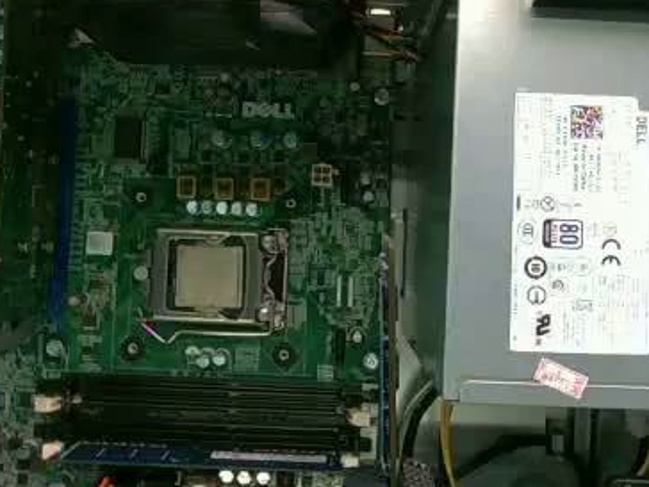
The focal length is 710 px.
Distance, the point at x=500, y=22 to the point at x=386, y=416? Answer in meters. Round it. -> 0.20
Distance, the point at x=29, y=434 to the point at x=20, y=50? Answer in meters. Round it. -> 0.18
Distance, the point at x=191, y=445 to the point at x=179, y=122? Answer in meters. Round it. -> 0.16
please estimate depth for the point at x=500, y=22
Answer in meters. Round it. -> 0.21
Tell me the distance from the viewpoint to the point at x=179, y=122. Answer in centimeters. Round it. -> 35
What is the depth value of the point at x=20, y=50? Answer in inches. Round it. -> 12
